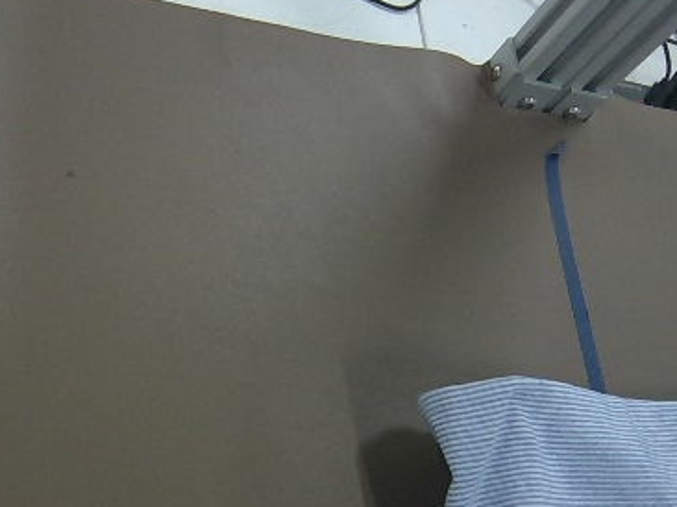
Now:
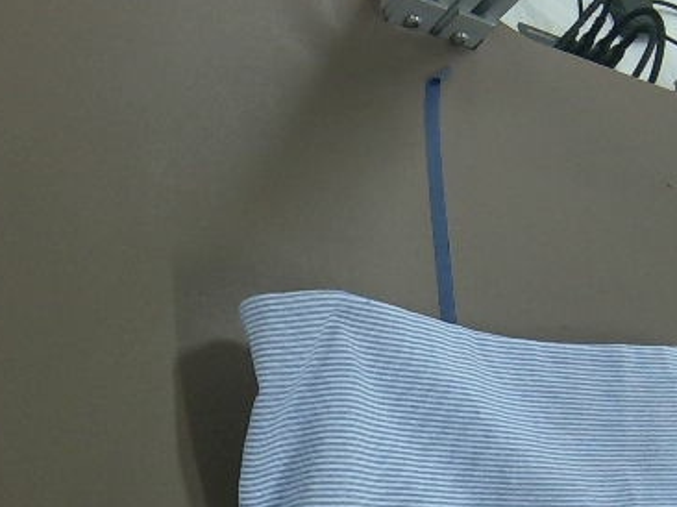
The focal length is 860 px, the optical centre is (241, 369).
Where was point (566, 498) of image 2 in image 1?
out of view
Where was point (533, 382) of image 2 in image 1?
out of view
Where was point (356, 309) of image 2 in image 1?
[531, 391]
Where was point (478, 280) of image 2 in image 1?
[620, 343]
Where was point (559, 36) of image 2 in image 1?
[649, 85]
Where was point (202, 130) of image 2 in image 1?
[354, 230]
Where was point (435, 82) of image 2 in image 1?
[554, 156]
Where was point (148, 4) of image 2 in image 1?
[291, 118]
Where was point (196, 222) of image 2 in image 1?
[360, 318]
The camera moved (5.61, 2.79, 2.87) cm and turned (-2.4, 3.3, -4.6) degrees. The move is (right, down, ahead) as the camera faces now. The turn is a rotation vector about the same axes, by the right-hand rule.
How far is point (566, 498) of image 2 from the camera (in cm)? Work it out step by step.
Same point in image 1: out of view, so can't triangulate
Depth: about 41.2 cm
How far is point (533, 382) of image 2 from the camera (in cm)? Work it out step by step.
Same point in image 1: out of view, so can't triangulate
Depth: about 42.0 cm
